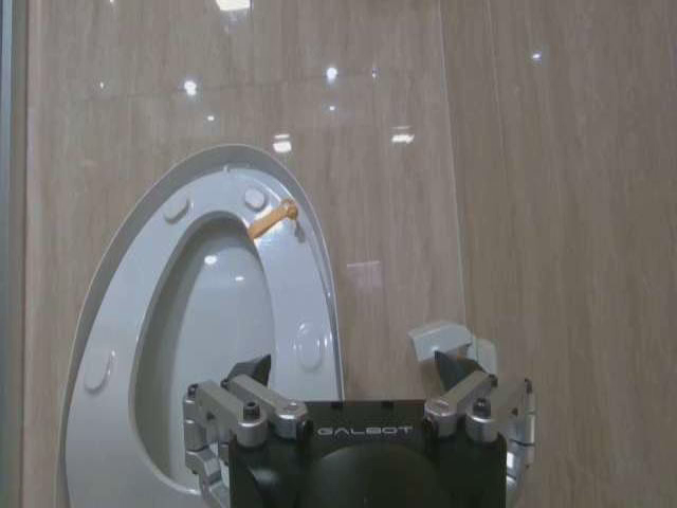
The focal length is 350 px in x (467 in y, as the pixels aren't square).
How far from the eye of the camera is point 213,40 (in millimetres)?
871

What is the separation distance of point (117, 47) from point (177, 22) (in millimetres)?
158

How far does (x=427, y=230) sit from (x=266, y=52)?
52.6 centimetres

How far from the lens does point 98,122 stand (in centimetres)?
85.0

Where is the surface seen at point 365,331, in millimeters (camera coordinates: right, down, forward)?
(53, 131, 802)

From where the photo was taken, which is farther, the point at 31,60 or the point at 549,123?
the point at 31,60

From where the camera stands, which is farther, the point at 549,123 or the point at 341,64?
the point at 341,64

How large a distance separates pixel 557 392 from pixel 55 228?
105.9 cm

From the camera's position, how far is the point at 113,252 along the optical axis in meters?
0.54

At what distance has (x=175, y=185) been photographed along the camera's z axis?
23.49 inches

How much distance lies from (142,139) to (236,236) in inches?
18.38

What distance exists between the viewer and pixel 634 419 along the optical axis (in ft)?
1.09

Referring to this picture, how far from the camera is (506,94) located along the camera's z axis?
568 mm

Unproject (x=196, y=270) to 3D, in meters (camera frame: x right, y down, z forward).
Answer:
(-0.240, 0.017, 0.560)

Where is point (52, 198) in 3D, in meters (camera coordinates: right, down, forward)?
(-0.707, -0.105, 0.827)

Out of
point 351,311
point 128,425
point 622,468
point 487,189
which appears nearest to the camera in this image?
point 622,468

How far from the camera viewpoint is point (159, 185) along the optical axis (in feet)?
1.92

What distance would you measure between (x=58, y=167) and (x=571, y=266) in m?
1.08

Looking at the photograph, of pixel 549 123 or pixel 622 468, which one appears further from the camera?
pixel 549 123

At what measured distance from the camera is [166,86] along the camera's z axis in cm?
86.0

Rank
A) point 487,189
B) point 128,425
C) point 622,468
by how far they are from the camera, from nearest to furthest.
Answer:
1. point 622,468
2. point 128,425
3. point 487,189

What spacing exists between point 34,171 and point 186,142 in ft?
1.24

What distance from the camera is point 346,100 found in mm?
861
